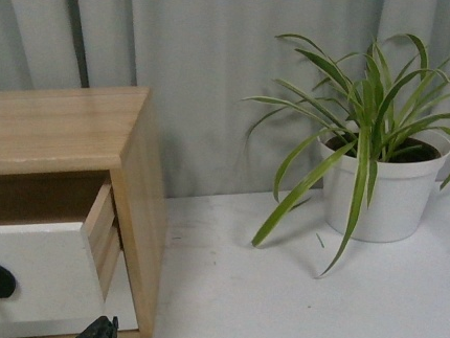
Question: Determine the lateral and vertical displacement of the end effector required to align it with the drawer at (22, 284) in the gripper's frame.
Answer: 0.155m to the left / 0.111m down.

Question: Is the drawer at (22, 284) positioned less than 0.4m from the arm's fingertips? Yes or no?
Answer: Yes.

